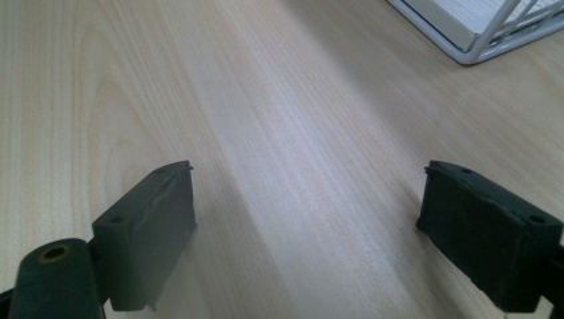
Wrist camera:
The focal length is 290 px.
How far is the bare table at x=278, y=120 from me, looking through this camera (centimetres)? Answer in a sentence.

Relative to the camera, the bare table at x=278, y=120 sits at a depth of 16.0 cm.

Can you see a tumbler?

No.

Depth to the point at x=374, y=52, please. Use centimetres. Answer in a sentence.

The z-distance from the camera to the point at x=374, y=52 is 19.1 cm.

